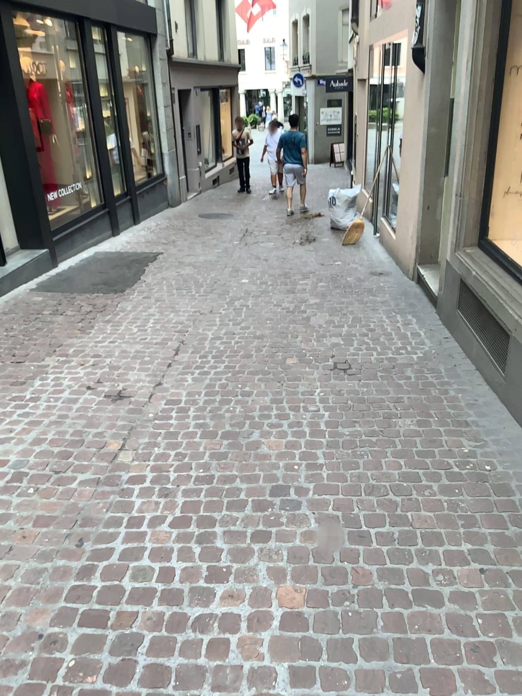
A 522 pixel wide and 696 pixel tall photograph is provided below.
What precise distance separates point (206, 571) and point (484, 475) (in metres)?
1.34

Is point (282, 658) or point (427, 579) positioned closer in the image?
point (282, 658)

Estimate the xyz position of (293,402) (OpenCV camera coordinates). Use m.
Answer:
(0.21, 0.38, 3.55)

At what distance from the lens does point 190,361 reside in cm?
424

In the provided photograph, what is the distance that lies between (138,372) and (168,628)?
230 cm

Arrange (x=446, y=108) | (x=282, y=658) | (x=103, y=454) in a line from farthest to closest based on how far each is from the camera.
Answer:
(x=446, y=108) → (x=103, y=454) → (x=282, y=658)

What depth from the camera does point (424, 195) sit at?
4918 millimetres

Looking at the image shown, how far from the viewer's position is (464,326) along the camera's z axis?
3873mm

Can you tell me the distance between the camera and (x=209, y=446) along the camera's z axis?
3104mm

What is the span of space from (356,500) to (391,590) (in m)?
0.54

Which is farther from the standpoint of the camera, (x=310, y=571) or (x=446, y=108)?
(x=446, y=108)

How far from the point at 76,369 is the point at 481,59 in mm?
3498

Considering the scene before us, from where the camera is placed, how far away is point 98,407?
357cm

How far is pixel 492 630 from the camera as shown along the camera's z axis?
1.88 m

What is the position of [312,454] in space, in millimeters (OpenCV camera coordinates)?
(269, 580, 2971)

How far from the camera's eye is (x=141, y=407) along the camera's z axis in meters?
3.56

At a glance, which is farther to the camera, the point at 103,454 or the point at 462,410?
the point at 462,410

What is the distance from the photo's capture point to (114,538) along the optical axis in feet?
7.93

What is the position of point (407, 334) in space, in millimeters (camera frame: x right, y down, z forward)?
(1163, -47, 4574)

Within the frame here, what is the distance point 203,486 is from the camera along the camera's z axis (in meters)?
2.74

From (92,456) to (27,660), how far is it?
1.23m

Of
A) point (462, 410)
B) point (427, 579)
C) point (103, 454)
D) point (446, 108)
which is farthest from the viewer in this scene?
point (446, 108)

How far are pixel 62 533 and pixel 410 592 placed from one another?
1.43 metres
